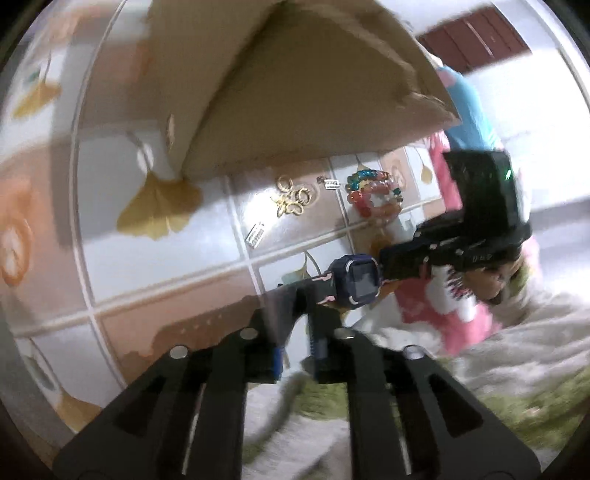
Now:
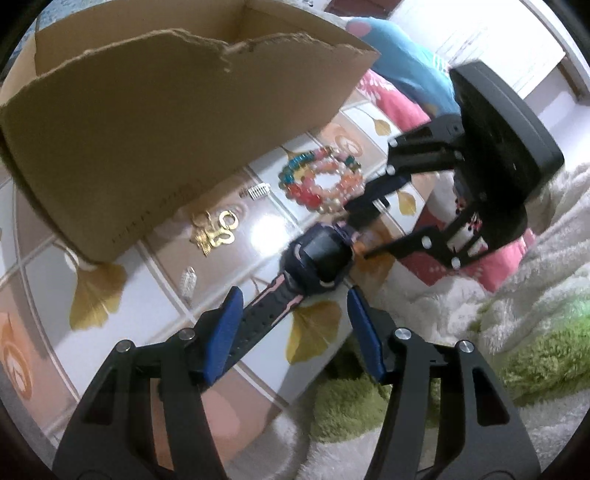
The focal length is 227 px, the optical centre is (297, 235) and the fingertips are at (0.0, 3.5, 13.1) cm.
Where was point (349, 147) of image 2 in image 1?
[398, 179]
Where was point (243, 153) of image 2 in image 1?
[335, 147]
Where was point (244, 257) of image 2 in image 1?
[305, 232]
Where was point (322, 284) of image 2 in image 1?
[350, 299]
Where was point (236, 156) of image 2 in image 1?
[331, 146]
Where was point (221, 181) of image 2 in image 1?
[307, 160]
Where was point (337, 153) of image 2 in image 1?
[390, 181]
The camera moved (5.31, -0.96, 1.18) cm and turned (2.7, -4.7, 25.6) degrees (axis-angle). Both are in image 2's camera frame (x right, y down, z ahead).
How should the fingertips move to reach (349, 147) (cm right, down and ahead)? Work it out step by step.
In image 1: (398, 179)
Lens distortion: too large to triangulate
Depth ~ 26.6 cm
Right of the camera ~ 6.5 cm
Down from the camera ~ -11.1 cm
From the fingertips = (right, down, depth) - fingertips = (6.5, -11.1, 26.6) - (0.0, 3.5, 13.1) = (6.5, -14.6, 13.5) cm
Between the fingers? no
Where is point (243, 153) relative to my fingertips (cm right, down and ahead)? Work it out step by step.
In image 1: (335, 147)
Lens distortion: small
Corrected for the turn = (335, 147) rotated by (-2.7, 4.7, -25.6) degrees = (314, 146)
Shift in x = 314 - 243 = 71 px
Pixels from centre = 314 - 297 = 17 px
Depth = (focal length * move right - pixels from centre * move ahead) / shift = (227 * 5.31 - 17 * 1.18) / 71 = (1205.37 - 20.06) / 71 = 1185.31 / 71 = 16.7 cm
Right of the camera ~ -4.3 cm
Down from the camera ~ -6.5 cm
From the fingertips = (right, down, depth) - fingertips = (-4.3, -6.5, 16.7) - (0.0, 3.5, 13.1) = (-4.3, -10.0, 3.6) cm
Between the fingers? no
